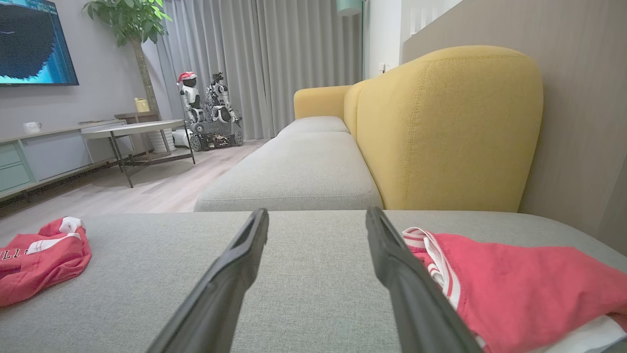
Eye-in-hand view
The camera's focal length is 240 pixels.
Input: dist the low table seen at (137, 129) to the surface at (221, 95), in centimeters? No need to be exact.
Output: 163 centimeters.
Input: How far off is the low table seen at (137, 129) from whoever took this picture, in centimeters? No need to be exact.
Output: 190 centimeters.
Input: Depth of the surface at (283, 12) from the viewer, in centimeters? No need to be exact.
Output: 321 centimeters.
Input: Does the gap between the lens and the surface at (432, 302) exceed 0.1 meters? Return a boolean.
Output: False
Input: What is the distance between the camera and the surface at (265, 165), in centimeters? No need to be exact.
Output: 86 centimeters.
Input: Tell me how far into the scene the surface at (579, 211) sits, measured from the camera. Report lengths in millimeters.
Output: 452 millimeters.
